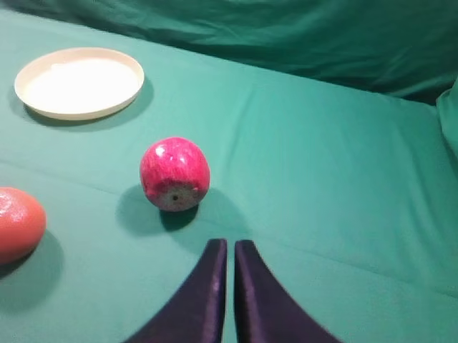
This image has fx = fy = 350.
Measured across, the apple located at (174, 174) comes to 74 millimeters.
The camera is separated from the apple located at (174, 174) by 359 millimeters.
